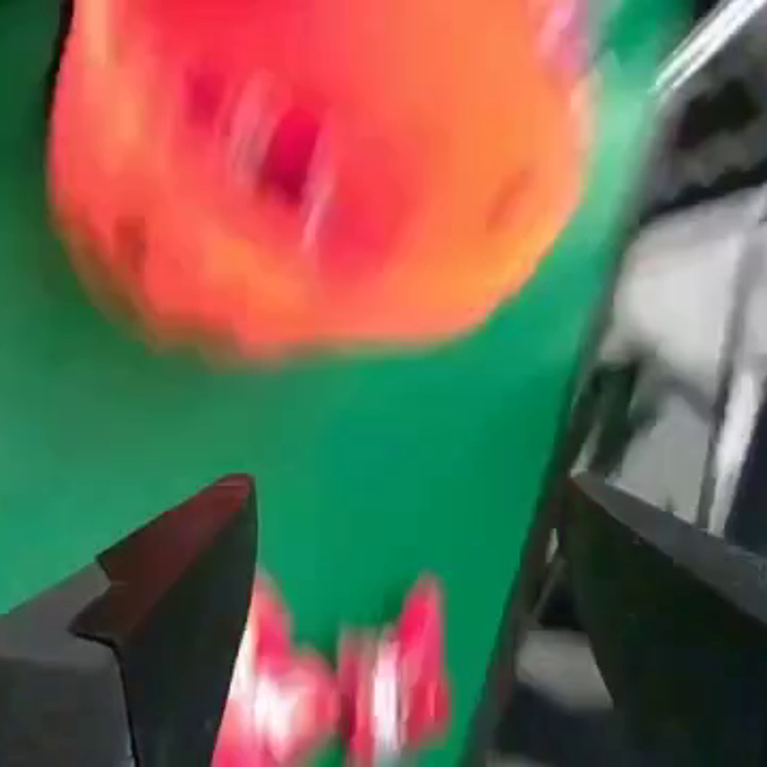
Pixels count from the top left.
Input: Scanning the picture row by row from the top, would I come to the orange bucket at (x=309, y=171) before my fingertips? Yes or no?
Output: Yes.
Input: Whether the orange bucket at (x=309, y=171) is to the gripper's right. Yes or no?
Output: No.
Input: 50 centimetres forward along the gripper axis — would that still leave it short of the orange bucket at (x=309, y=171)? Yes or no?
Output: No.
